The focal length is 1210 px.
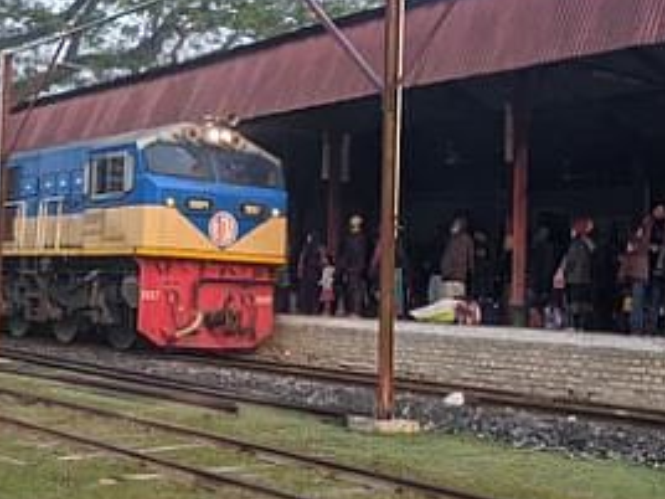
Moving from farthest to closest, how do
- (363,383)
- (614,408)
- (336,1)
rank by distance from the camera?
(336,1), (363,383), (614,408)

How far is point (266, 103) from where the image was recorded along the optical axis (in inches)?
756

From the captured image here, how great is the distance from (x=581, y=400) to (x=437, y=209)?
10574 mm

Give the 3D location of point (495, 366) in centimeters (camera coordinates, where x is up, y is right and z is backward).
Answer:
(-143, 199, -1530)

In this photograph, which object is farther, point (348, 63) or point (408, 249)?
point (408, 249)

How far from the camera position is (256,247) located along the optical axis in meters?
18.2

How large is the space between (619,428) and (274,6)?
26.7m

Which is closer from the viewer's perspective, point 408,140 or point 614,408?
point 614,408

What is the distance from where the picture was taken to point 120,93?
23752mm

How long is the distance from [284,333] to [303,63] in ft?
14.0

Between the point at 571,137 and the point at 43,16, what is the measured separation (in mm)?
20691

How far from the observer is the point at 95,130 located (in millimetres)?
23959

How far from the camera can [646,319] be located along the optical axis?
1614 centimetres

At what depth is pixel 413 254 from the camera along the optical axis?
2442cm

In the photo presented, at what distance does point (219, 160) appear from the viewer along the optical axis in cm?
1799

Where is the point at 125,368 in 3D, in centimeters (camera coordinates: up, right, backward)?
(-160, -278, -1615)

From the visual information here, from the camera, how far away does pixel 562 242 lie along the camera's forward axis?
21965mm

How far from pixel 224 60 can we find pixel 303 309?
456 centimetres

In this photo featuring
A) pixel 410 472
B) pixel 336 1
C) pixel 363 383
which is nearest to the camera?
pixel 410 472

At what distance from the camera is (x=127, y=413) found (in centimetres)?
1147

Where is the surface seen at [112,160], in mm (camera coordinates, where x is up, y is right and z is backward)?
(1313, -3234, -17574)

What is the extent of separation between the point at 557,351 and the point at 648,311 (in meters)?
2.40

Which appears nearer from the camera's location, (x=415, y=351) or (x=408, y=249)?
(x=415, y=351)
